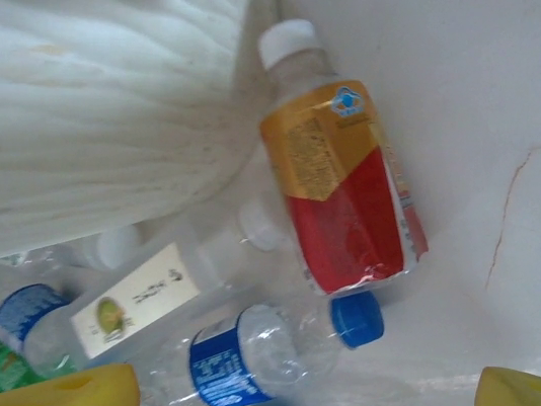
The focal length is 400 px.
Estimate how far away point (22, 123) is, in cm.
11.7
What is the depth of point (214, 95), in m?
0.189
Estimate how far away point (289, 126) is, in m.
0.178
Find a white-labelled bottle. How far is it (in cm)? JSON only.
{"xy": [257, 356], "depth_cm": 21.7}
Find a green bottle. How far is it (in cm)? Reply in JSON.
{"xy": [10, 372], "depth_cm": 34.2}
